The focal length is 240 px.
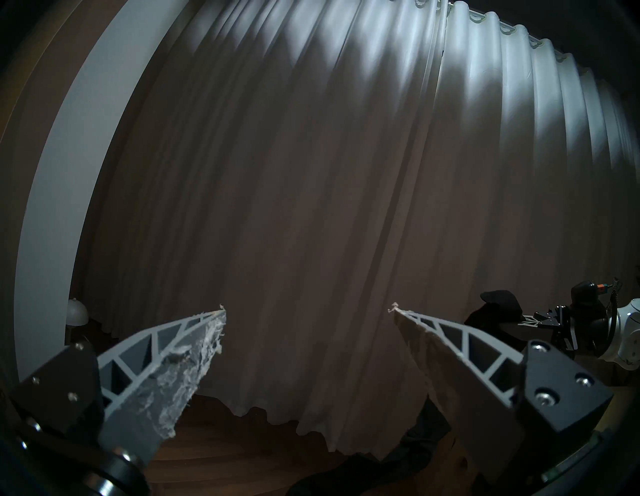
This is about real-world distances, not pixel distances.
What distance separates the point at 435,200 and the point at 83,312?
182.9 cm

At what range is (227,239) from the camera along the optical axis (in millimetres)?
1262

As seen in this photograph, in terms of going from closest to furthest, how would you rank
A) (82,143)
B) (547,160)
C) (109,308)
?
(82,143), (547,160), (109,308)

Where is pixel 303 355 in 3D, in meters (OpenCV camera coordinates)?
(-0.057, 0.539, 1.177)

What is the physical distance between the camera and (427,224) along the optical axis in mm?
1155

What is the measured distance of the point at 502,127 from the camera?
116.1cm

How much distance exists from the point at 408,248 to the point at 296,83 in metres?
1.085

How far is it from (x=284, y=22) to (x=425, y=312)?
74.79 inches

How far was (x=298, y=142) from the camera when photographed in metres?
1.254

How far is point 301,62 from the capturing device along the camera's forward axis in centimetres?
130.0

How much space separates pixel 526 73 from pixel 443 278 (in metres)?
1.402

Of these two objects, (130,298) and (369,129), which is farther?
(130,298)

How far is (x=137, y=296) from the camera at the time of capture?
52.01 inches

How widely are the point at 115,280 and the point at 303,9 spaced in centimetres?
213.4

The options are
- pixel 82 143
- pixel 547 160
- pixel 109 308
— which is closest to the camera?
pixel 82 143

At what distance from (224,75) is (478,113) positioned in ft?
4.931

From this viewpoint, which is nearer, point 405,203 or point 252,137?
point 405,203

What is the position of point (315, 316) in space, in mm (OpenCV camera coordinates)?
(6, 339, 1177)

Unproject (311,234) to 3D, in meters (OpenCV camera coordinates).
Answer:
(-0.015, -0.062, 1.234)

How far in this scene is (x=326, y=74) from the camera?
4.201 feet

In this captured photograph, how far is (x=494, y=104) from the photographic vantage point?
1.158 meters

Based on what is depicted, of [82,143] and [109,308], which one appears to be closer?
[82,143]

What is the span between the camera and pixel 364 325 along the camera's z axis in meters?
1.130
